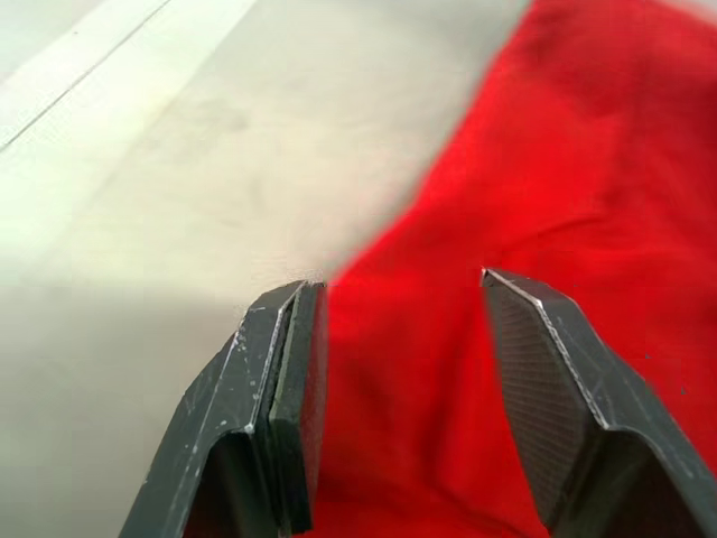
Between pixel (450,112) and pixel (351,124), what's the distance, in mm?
42
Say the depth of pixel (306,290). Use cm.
8.0
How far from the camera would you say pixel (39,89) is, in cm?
15.4
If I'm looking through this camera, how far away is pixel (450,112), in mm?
175
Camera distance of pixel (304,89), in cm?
17.3
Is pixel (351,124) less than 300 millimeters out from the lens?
yes
